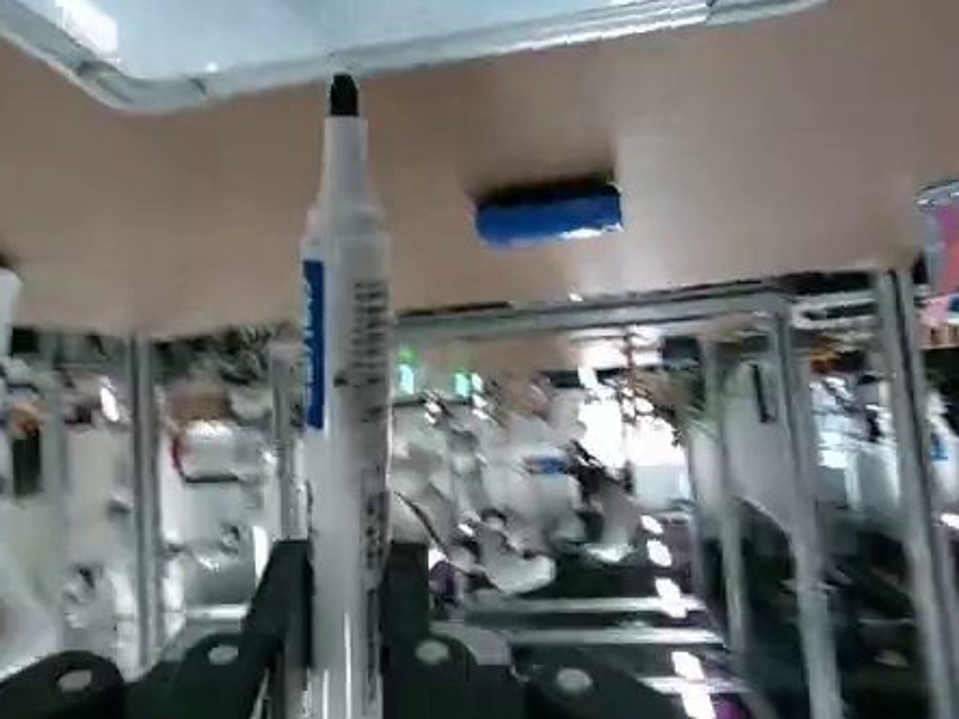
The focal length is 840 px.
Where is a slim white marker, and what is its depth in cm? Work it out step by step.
Position in the image: (347, 432)
Opposite edges: (306, 448), (388, 448)
Span in the image = 388 - 306 = 82 px
Physical span ~ 1.4 cm
Distance from the camera = focal length * physical span / span in the image = 840 * 1.4 / 82 = 14.3 cm
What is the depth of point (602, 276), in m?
1.061
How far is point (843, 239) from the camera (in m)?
0.906
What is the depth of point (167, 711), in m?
0.094
